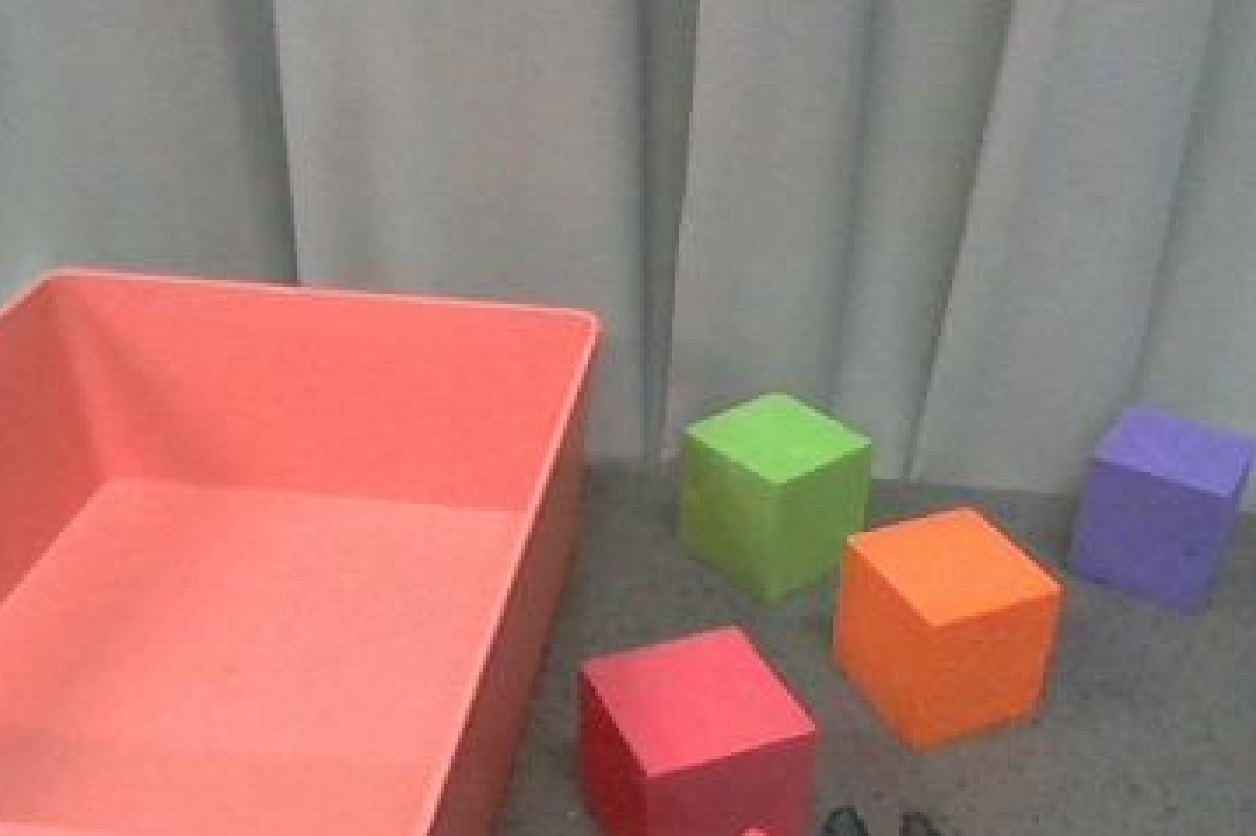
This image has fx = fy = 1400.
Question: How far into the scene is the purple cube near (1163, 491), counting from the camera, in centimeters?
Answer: 60.3 cm

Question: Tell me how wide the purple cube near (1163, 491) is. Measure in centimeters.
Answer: 6.4 cm

